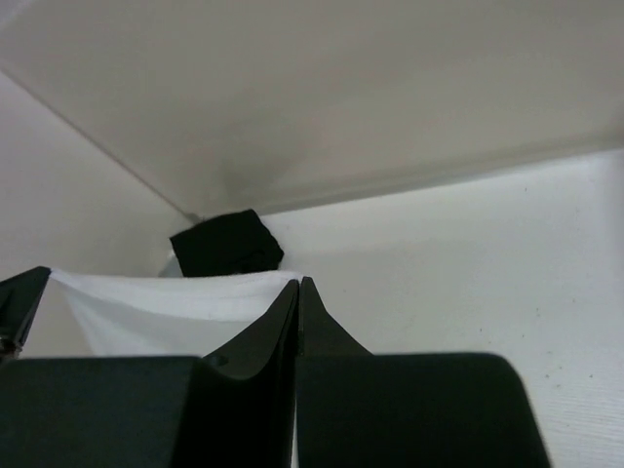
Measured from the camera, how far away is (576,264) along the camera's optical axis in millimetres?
524

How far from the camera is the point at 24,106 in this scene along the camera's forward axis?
0.742 m

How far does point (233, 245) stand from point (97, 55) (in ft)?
1.339

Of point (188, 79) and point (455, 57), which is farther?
point (188, 79)

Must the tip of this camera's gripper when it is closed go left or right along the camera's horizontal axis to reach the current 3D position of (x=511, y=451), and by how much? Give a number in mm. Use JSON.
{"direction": "right", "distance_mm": 20}

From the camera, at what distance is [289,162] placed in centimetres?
77.6

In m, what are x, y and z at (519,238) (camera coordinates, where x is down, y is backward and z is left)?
(0.001, -0.583, -0.315)

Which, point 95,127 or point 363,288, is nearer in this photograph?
point 363,288

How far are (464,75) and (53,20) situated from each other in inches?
24.68

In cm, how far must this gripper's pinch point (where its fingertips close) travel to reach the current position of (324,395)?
11.8

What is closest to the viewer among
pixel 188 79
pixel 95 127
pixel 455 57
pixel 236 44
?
pixel 455 57

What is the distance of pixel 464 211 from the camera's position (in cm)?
65.4

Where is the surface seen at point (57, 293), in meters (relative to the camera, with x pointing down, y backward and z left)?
(0.114, -0.767, 0.519)

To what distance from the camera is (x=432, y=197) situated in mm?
702

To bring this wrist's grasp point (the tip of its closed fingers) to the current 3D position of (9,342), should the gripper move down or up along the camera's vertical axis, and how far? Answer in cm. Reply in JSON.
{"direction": "down", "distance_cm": 8.3}

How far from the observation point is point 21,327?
0.376 metres

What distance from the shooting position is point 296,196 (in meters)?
0.875

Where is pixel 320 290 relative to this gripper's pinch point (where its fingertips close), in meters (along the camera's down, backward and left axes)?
(0.078, -0.564, -0.017)

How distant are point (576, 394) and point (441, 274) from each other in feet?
0.768

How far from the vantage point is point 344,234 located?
755mm

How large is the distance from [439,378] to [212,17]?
0.612 meters

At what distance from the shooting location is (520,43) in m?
0.483

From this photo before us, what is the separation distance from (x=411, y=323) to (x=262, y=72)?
454 mm

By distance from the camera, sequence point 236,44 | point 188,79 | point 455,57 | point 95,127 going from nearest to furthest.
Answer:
point 455,57 < point 236,44 < point 188,79 < point 95,127

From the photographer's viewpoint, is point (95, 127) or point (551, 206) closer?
point (551, 206)

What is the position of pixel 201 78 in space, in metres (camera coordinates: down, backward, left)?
(-0.262, -0.629, 0.185)

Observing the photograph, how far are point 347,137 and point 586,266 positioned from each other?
417 millimetres
